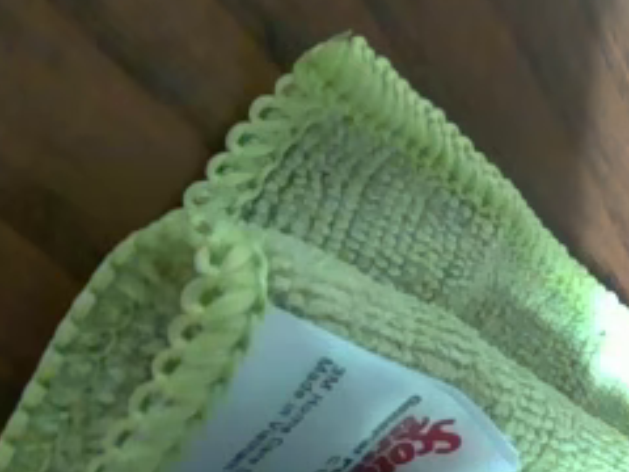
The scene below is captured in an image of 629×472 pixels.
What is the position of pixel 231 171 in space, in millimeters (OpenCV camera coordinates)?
(-7, -5, 73)

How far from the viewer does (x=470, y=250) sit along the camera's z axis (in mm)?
91

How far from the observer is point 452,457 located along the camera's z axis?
0.087 metres

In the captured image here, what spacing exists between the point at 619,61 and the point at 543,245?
0.028m

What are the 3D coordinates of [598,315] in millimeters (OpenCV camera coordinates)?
(38, 11, 113)

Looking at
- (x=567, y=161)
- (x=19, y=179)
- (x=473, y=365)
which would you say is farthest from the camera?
(x=567, y=161)

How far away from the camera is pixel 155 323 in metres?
0.066

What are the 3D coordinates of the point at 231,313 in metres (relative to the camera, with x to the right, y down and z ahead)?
(-0.006, 0.006, 0.062)

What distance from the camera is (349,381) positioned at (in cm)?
7.2

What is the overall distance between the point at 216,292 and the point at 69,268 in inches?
0.52

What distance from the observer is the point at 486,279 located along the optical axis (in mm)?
94

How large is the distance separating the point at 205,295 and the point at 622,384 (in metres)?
0.082

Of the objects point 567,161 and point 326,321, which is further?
point 567,161

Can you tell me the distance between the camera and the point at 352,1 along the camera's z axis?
78 millimetres

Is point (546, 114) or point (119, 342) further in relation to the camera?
point (546, 114)

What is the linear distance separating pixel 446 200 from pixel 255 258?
0.030 meters

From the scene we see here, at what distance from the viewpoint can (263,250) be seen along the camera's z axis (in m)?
0.066

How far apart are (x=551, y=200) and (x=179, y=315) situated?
6.0 centimetres

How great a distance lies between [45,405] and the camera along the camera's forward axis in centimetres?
6.5

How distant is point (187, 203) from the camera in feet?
0.236

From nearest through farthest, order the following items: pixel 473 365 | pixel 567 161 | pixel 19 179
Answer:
pixel 19 179 → pixel 473 365 → pixel 567 161

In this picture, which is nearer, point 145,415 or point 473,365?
point 145,415

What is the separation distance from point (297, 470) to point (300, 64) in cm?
3.6
